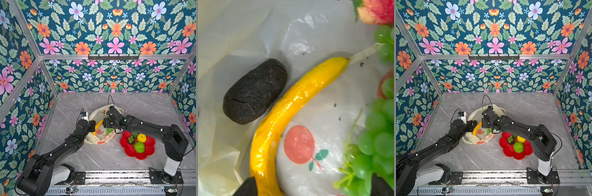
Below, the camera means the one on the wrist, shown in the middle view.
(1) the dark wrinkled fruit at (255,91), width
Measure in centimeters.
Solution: Best guess: 4.7 centimeters.
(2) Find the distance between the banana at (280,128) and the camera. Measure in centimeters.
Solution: That's 22.3 centimeters.
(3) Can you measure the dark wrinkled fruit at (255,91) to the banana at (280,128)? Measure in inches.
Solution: That's roughly 2.1 inches.
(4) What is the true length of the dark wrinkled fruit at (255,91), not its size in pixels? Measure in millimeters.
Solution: 88 millimeters end to end.
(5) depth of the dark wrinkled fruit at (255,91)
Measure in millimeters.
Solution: Looks like 215 millimeters.
